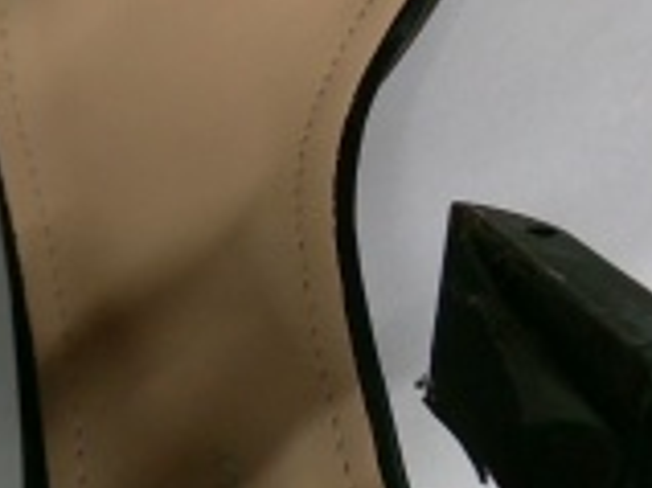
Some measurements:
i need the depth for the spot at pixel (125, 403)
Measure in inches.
about 5 in
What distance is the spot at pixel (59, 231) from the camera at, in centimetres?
about 12 cm
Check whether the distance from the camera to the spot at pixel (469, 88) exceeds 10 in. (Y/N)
N
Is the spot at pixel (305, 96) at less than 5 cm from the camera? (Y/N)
N
